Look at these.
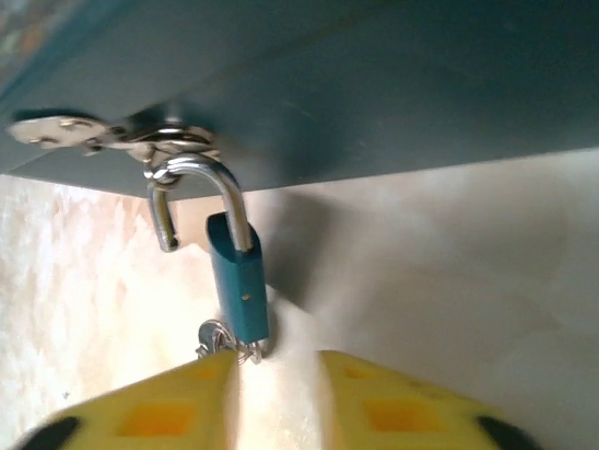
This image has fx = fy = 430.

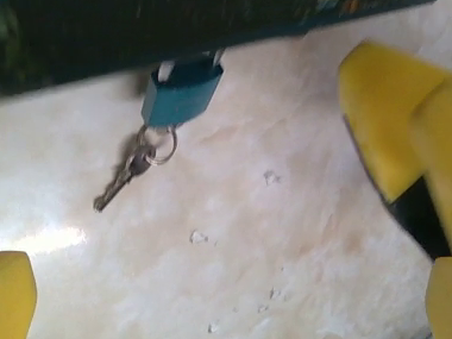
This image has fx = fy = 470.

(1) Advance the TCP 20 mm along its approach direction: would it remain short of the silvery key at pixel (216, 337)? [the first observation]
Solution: Yep.
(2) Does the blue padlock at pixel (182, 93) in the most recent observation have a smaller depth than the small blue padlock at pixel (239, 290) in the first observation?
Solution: Nope.
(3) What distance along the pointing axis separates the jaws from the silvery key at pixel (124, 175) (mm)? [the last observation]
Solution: 74 mm.
